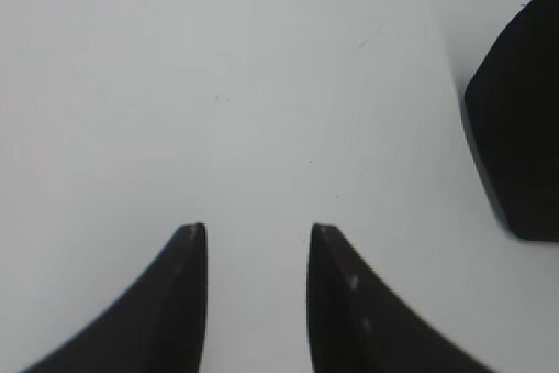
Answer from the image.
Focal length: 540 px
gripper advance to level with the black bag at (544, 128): 23.4 centimeters
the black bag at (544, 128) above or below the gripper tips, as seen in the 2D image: above
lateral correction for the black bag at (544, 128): right
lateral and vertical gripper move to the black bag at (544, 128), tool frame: right by 19.0 centimeters and down by 5.6 centimeters
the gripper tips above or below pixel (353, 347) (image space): above
